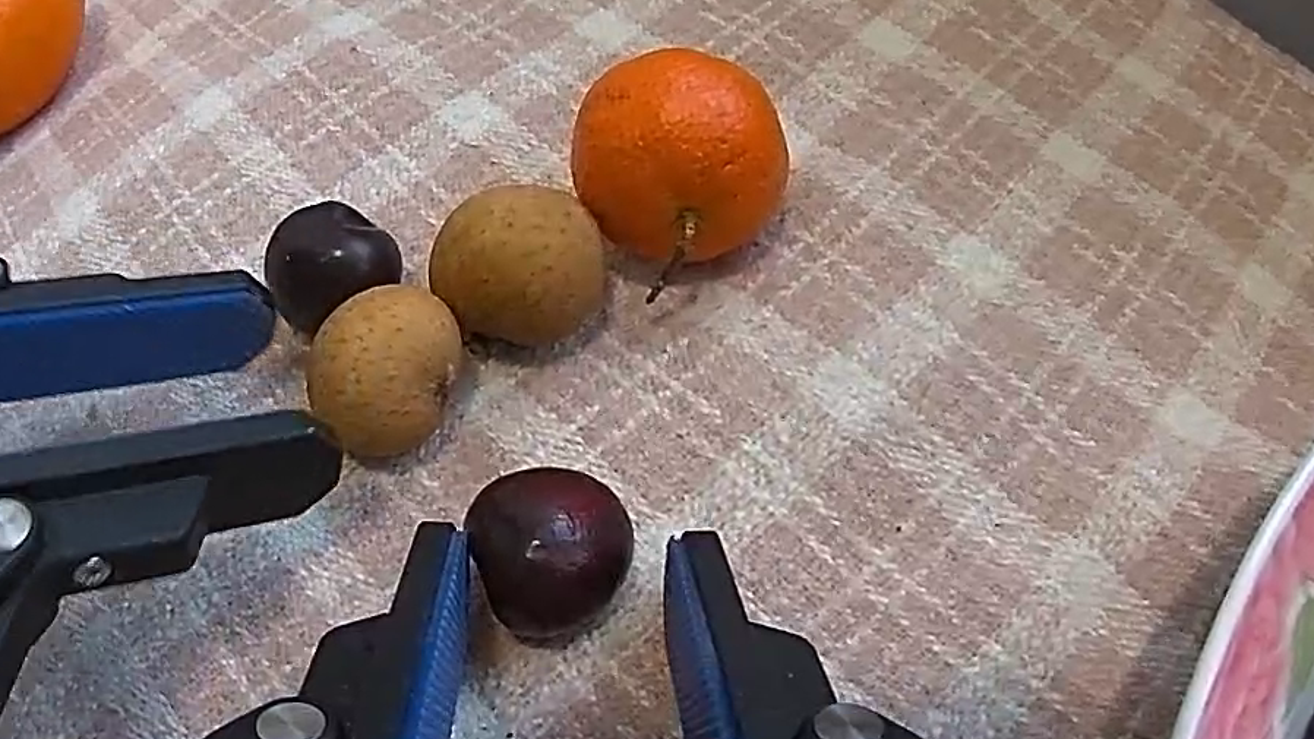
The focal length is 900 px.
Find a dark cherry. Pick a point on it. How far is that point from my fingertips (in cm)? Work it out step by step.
Where the fingertips would meet: pixel (563, 576), depth ≈ 12.9 cm
Dark cherry: pixel (546, 529), depth ≈ 11.7 cm
Ahead = object depth − fingertip depth = 11.7 − 12.9 = -1.2 cm
Right of the fingertips ≈ -0.2 cm
Down from the fingertips ≈ -1.0 cm
Distance = √(ahead² + right² + down²) = √((-1.2)² + (-0.2)² + (-1.0)²) = 1.6 cm
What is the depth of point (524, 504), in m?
0.120
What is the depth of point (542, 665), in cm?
12.4
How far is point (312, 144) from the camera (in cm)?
18.6
